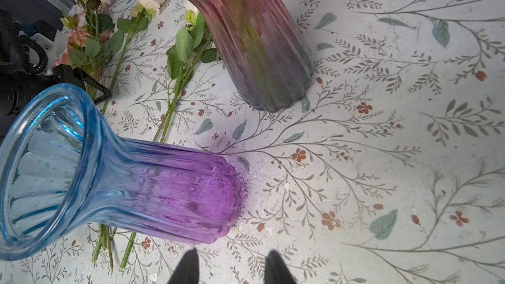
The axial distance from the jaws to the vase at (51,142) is 9.7 cm.
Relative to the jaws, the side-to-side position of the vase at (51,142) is 13.3 cm left.
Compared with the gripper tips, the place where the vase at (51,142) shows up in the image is higher.
